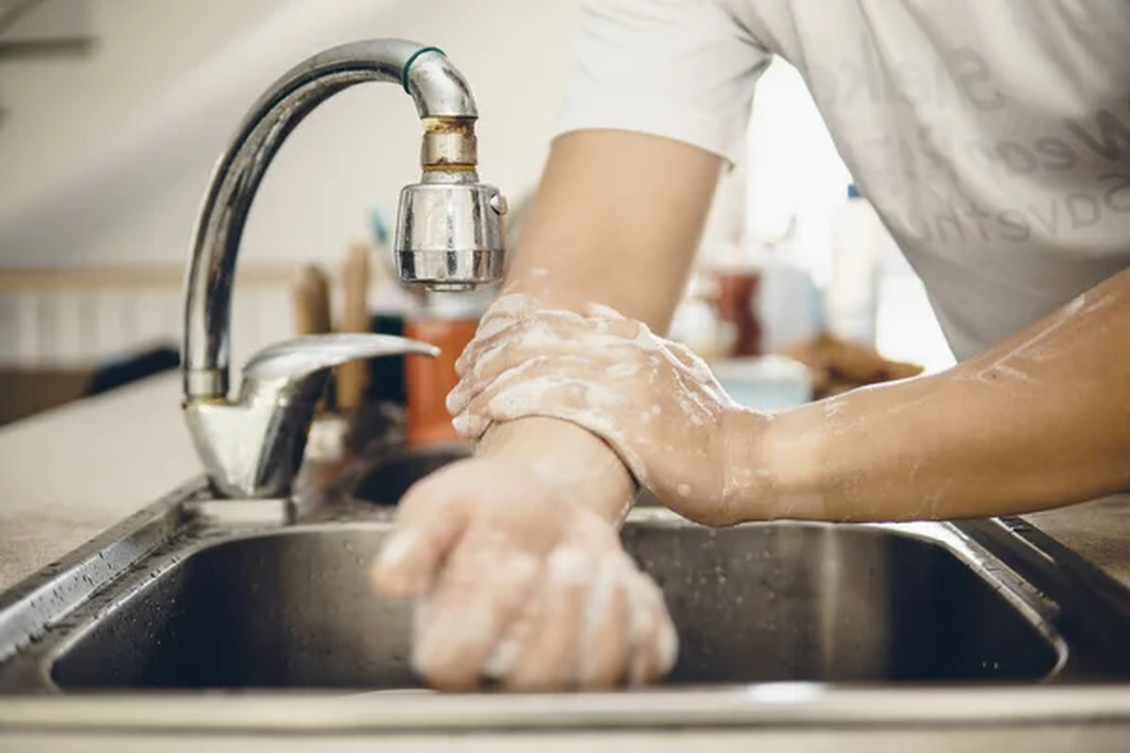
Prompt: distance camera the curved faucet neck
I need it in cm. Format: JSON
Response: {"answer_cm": 102.3}

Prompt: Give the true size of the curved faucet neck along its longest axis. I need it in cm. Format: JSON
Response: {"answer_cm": 21.6}

